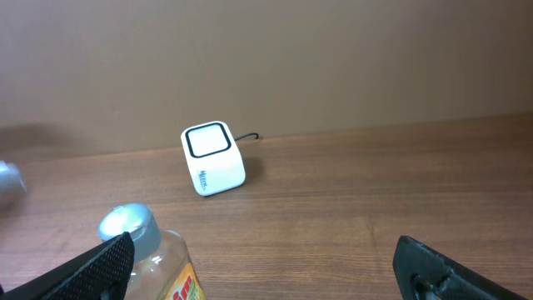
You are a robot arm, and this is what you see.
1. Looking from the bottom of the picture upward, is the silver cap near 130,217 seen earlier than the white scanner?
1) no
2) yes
2) yes
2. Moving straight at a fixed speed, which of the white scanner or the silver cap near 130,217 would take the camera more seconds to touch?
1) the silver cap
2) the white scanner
2) the white scanner
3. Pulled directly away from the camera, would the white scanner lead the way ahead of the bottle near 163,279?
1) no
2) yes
2) yes
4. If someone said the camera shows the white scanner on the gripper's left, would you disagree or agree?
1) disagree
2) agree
2) agree
